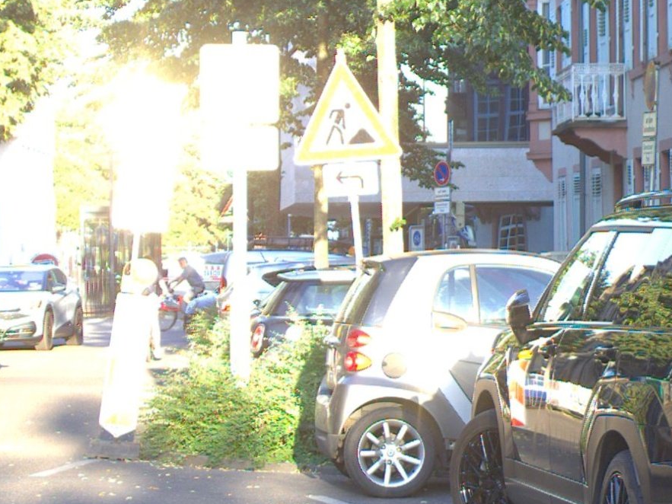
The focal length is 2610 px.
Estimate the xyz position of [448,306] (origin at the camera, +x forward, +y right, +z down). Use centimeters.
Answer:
(1635, 71, 34)

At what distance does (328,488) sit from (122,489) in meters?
1.35

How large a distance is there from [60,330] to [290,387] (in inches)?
1130

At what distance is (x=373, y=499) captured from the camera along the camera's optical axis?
1625 centimetres

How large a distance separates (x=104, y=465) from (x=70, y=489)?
2.41 metres

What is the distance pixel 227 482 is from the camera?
688 inches

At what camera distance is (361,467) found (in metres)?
17.4

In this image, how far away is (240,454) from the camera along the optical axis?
19.1 meters

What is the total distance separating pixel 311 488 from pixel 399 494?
3.48ft

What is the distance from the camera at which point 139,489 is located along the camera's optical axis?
1692 cm

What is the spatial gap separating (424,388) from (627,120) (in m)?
27.0

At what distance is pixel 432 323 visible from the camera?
1628 cm

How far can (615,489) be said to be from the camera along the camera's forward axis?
10.5 metres

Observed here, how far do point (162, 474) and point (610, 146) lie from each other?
89.7ft

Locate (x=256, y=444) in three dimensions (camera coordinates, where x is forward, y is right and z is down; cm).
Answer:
(1917, -59, 141)

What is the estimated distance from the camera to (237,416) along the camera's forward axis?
19715 millimetres

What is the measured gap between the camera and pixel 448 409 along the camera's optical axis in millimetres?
16223

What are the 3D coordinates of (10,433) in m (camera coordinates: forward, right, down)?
(23.23, -2.89, 1.60)
